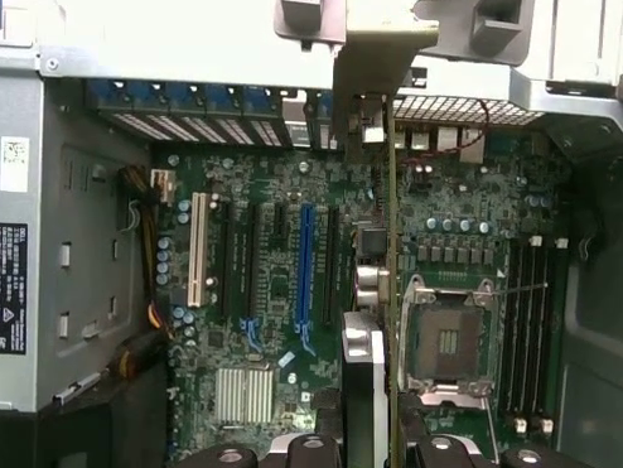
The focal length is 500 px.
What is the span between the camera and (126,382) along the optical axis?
1.014 ft

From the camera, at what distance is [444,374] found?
14.97 inches

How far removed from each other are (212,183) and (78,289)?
13.6 cm

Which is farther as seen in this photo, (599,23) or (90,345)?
(599,23)

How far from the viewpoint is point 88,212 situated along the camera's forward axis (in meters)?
0.30

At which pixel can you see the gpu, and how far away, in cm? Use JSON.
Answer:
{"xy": [365, 400], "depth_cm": 12.7}

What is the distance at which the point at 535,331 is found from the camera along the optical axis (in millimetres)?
379

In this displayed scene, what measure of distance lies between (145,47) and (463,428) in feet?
1.12

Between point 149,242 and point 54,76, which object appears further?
point 149,242

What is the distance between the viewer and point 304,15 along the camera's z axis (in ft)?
1.25

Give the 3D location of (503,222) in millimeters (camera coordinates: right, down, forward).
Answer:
(150, -9, 381)

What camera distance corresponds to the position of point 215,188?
0.39m

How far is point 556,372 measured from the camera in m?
0.38

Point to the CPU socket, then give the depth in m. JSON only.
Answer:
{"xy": [448, 342], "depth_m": 0.381}

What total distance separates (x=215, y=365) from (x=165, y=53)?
23.9cm

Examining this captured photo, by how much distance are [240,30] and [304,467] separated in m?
0.38

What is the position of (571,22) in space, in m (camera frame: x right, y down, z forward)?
(0.214, -0.175, 0.400)

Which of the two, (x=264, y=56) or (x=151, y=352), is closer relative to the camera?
(x=264, y=56)

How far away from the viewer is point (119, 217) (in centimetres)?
33.8
